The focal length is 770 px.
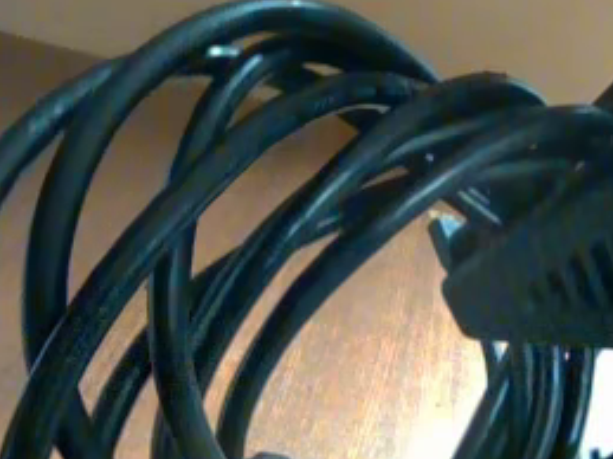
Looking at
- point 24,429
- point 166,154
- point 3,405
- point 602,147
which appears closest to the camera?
point 24,429

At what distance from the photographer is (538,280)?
5.51 inches

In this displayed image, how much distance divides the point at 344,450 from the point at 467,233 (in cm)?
35.2

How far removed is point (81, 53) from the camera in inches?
32.64

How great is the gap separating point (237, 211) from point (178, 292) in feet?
1.772

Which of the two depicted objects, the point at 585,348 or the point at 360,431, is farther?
the point at 360,431

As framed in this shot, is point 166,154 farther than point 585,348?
Yes

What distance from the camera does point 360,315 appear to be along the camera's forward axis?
573mm

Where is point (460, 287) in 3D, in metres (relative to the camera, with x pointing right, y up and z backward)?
(0.030, -0.011, -0.149)

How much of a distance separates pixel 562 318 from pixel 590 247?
0.64 inches

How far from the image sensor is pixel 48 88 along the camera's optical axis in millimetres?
762

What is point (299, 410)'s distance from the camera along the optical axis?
0.495m

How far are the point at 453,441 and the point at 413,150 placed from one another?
1.316 ft

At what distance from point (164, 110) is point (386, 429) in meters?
0.409

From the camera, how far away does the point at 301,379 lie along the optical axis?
20.31 inches

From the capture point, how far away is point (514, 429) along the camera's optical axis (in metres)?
0.153

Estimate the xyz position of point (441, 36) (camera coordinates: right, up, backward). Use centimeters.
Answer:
(13.0, 18.3, -73.0)

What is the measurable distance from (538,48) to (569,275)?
0.625 metres

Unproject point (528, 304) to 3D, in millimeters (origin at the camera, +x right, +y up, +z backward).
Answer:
(43, -14, -143)

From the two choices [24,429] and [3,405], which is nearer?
[24,429]

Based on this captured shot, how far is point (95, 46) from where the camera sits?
830mm

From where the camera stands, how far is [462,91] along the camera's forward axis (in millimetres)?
130

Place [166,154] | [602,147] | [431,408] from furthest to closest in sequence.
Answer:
[166,154] > [431,408] > [602,147]
